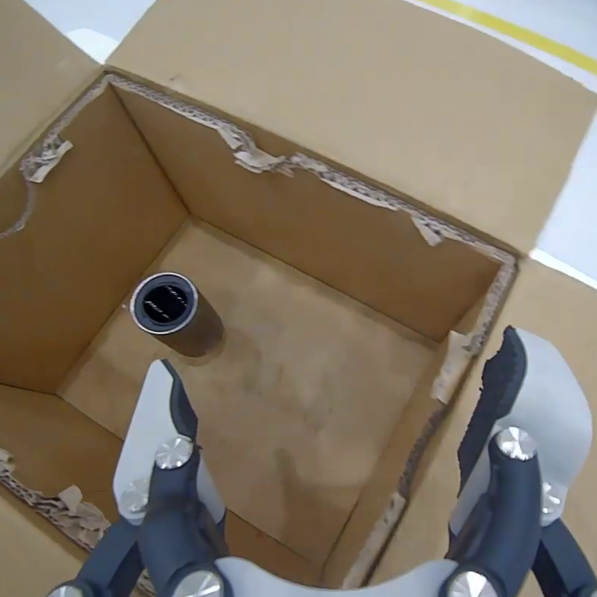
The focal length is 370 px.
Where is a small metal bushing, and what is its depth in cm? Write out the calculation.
Pixel: (168, 307)
Edge pixels: (144, 280), (205, 353)
Size in the image = sqrt((205 - 144)**2 + (353 - 280)**2) = 95 px
Real size ~ 7.7 cm
Depth = focal length * real size / size in the image = 370 * 7.7 / 95 = 30.0 cm
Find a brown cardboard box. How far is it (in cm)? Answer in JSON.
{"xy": [352, 167], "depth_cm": 20.4}
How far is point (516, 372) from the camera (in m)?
0.088
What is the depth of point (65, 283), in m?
0.285
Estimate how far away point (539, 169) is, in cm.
19.6
